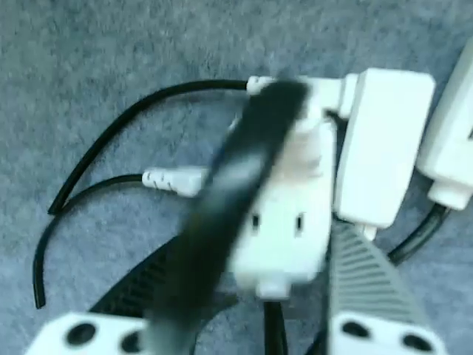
Suppose a robot must pull the plug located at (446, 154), not push it, so it lines up with the image centre. Which side of the plug should the gripper hold, left or right?
Left.

Looking at a transparency of this image from its reverse side, is the plug to the right or left?
Left.

If you counted objects on each side of the photo's vertical midline, which side's count, right or left, would leave out the white socket block located at (393, 99)?
Left.

